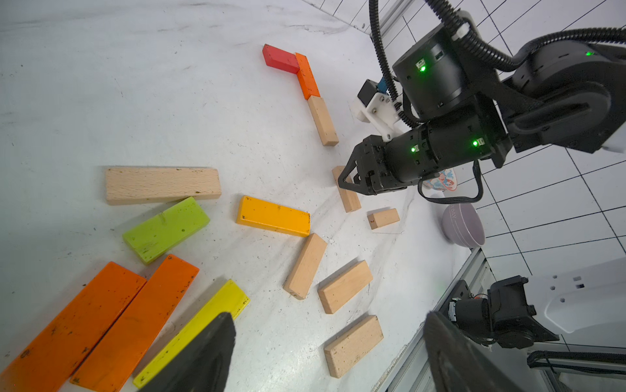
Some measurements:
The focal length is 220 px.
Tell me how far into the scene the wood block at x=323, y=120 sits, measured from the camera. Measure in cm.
Close to 39.2 cm.
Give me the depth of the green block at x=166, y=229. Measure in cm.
Close to 19.6 cm.
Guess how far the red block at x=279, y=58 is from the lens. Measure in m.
That's 0.375 m.
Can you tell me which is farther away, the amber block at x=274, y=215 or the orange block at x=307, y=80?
The orange block, by depth.
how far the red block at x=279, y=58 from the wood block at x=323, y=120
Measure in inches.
I get 4.7 in.
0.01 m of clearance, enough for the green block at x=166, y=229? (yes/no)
No.
